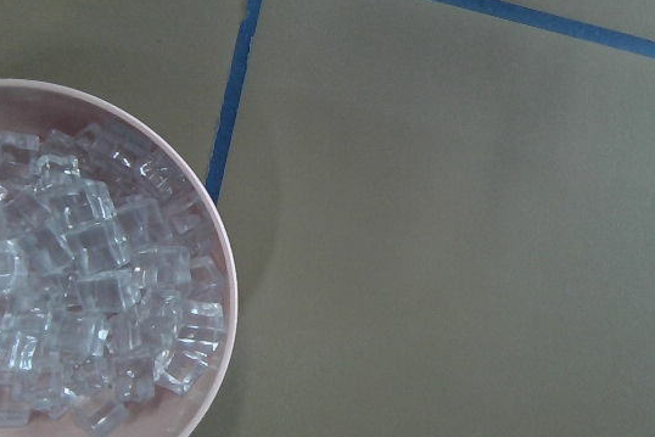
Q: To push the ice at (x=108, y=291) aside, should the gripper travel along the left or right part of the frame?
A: Left.
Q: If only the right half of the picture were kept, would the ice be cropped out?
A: Yes.
